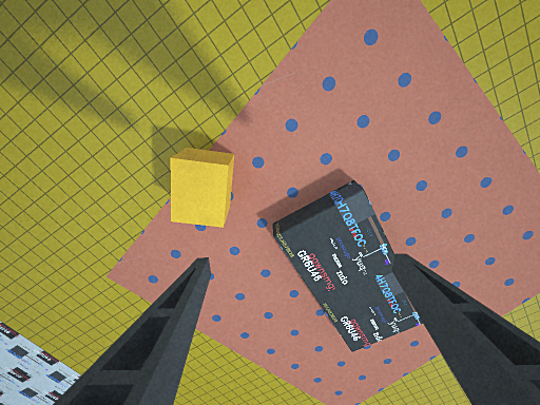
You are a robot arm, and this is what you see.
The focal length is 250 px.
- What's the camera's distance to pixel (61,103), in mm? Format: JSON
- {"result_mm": 168}
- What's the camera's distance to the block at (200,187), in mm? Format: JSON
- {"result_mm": 157}
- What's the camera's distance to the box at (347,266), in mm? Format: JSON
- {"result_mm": 197}
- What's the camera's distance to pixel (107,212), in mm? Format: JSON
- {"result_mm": 199}
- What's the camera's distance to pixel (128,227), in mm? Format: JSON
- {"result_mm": 205}
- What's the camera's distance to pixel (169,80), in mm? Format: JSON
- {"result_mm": 165}
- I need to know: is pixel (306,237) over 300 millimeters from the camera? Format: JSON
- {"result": false}
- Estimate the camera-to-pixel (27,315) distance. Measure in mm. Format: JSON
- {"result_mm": 239}
